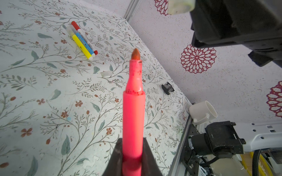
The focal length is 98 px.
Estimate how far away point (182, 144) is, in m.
0.37
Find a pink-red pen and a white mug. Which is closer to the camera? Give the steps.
Pink-red pen: pixel (134, 106), depth ≈ 6.3 cm
White mug: pixel (202, 112), depth ≈ 45.6 cm
Depths: 6.3 < 45.6
Answer: pink-red pen
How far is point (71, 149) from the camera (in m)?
0.19
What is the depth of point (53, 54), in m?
0.27
